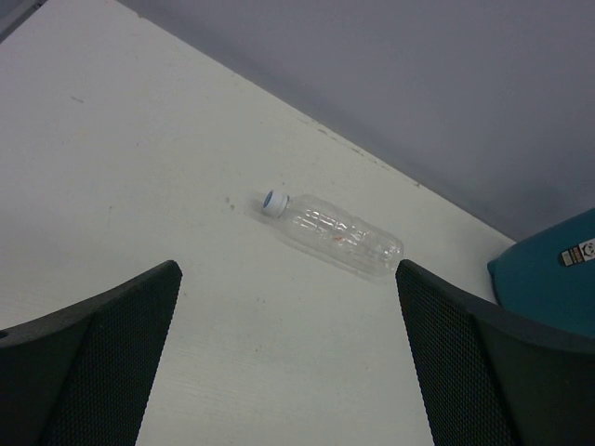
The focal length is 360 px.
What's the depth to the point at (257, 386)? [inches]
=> I'd say 15.4 in.
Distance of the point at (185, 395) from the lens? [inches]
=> Depth: 13.9 in.
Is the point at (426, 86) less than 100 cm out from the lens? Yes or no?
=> Yes.
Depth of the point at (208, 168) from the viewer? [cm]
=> I'd estimate 47.7 cm.
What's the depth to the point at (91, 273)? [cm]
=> I'd say 35.2 cm.
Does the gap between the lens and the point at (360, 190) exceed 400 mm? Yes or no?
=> Yes.
